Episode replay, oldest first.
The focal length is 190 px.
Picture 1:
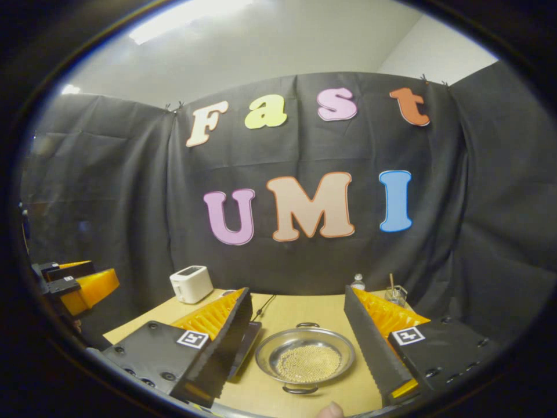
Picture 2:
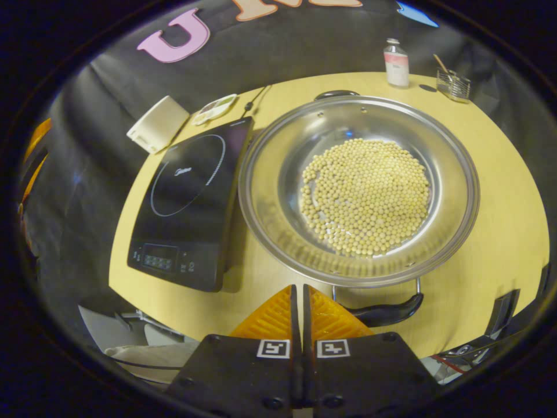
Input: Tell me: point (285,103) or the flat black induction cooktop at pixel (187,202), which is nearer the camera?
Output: The flat black induction cooktop at pixel (187,202).
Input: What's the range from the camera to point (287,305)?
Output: About 103 mm.
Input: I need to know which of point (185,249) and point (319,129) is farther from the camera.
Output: Point (319,129).
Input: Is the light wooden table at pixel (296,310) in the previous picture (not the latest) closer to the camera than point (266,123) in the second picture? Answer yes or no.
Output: No.
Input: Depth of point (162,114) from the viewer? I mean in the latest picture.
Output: About 465 mm.
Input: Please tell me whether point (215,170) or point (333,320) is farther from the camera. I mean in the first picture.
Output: Point (215,170).
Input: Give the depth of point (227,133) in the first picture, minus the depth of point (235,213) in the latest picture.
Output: 609 mm.
